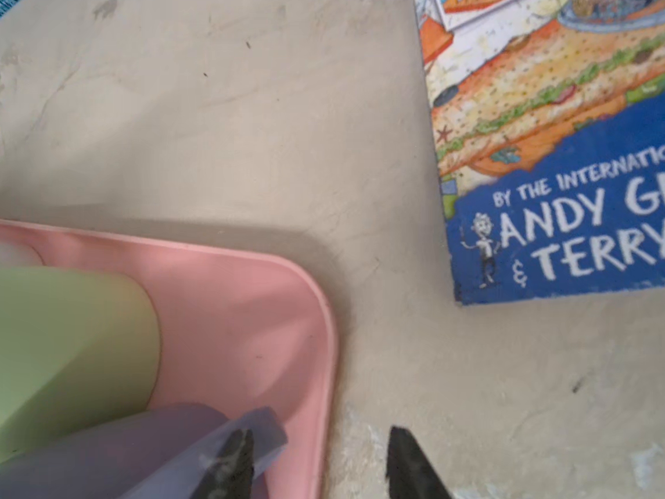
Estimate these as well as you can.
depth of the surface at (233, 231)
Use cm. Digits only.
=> 19.6
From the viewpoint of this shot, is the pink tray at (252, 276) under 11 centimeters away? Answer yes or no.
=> No
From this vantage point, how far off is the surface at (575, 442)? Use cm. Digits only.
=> 13.6
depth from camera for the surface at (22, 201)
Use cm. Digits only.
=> 26.1
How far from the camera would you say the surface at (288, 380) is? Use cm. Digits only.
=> 17.3
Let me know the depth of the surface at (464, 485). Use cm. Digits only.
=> 14.6
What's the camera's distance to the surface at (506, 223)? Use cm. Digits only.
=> 12.8
